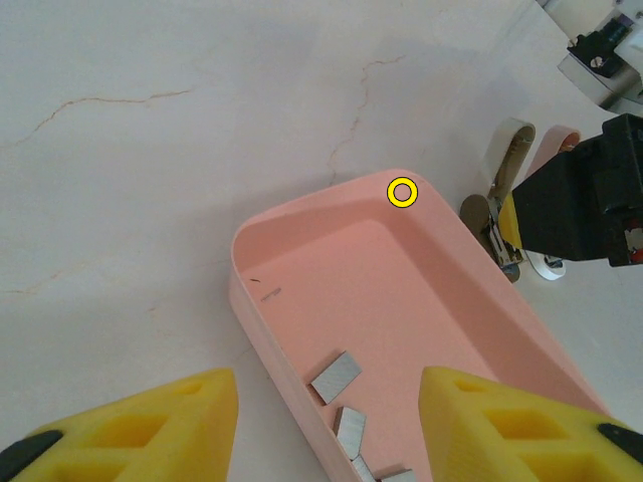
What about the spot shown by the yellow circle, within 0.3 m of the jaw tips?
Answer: yes
